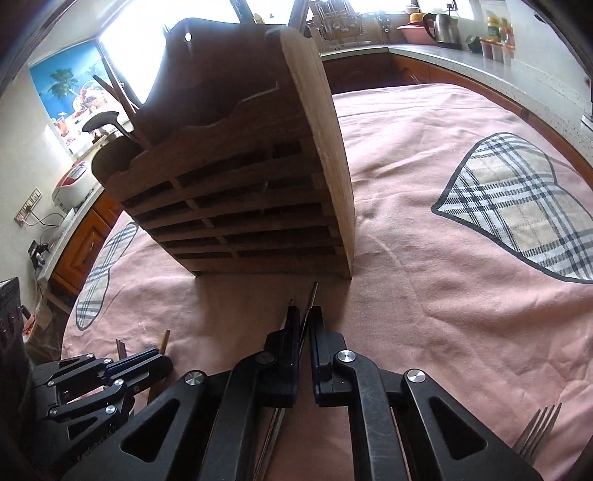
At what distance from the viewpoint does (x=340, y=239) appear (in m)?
0.11

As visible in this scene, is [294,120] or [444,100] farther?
[444,100]

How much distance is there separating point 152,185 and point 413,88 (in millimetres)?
467

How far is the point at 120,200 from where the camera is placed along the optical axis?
117 millimetres

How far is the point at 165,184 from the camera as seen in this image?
10.0 cm

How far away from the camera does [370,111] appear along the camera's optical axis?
0.938 feet

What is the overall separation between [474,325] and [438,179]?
0.13 meters

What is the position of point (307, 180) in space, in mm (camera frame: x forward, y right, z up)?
(87, 3, 29)

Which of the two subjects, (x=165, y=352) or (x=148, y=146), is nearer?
(x=148, y=146)

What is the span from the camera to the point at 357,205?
179 millimetres

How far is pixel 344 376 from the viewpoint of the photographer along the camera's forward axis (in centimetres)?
7.5

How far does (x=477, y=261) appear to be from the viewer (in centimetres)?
11.5

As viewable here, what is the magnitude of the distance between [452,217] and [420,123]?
0.572ft

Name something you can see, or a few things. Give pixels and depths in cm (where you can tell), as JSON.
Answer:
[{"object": "silver fork", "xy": [537, 433]}, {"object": "wooden holder", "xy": [241, 207], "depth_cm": 10.7}]

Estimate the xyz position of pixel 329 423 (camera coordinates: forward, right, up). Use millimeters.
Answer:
(92, 14, -86)

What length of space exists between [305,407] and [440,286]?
103mm

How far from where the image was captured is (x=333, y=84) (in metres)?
0.92

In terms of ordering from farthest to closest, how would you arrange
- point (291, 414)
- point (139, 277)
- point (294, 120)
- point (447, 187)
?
point (139, 277) > point (447, 187) > point (291, 414) > point (294, 120)
